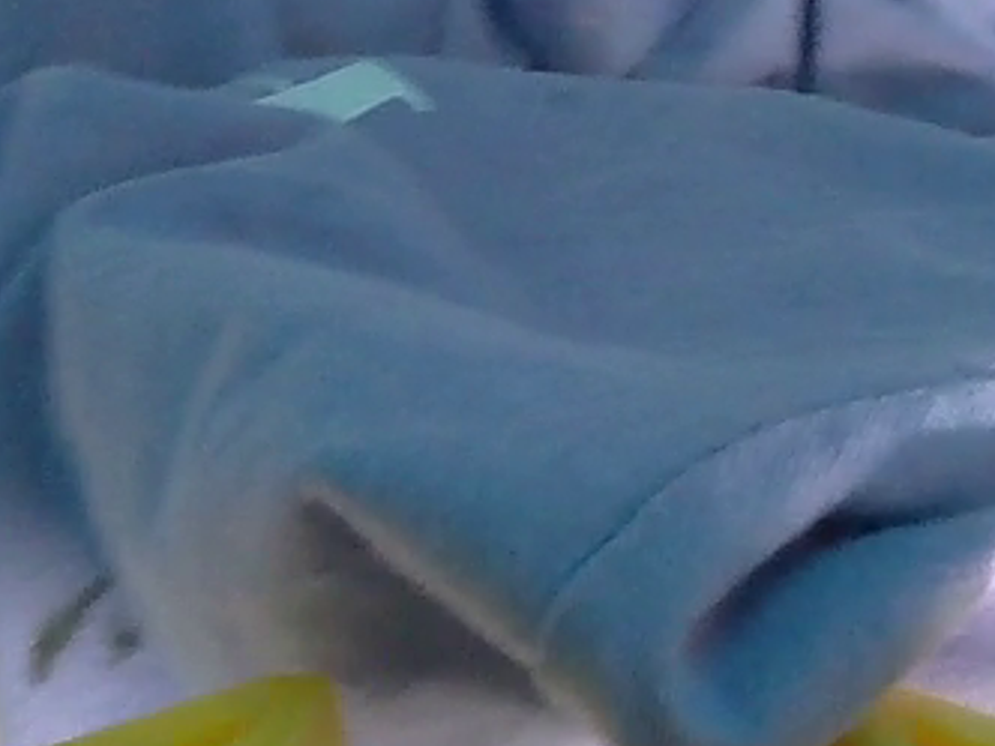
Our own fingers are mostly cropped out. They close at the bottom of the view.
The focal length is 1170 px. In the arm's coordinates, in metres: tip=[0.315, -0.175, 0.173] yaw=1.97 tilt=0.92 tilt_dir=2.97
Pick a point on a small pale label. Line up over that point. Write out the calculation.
Small pale label: pixel (343, 91)
Spot straight below the gripper: (573, 738)
Error right in the picture ≈ 0.017 m, ignoring height (the point only appears left of the landing spot because of the viewpoint)
Error up in the picture ≈ 0.098 m
Picture right, in the arm's axes = (cos(yaw), sin(yaw)) = (cos(1.97), sin(1.97)) = (-0.389, 0.921)
Picture up, in the arm's axes = (-sin(yaw), cos(yaw)) = (-0.921, -0.389)
Move = error right × picture right + error up × picture up = 0.017 × (-0.389, 0.921) + 0.098 × (-0.921, -0.389) = (-0.097, -0.022) m
Target = tip + move = (0.315, -0.175) + (-0.097, -0.022) = (0.218, -0.197) m
Distance to move = √((-0.097)² + (-0.022)²) = 0.099 m
Lined up to begin with (within 0.02 m)? 0.099 ≥ 0.02, so no
